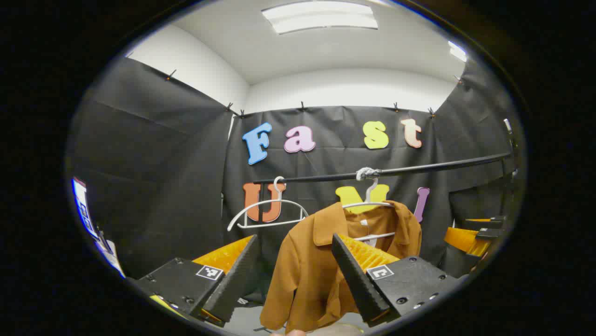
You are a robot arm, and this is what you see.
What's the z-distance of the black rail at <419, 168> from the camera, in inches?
That's 8.8 inches.
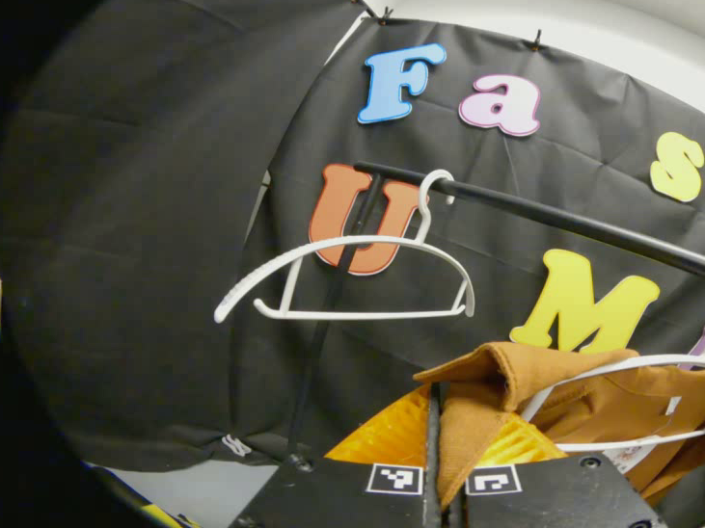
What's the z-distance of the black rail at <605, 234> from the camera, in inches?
That's 6.4 inches.
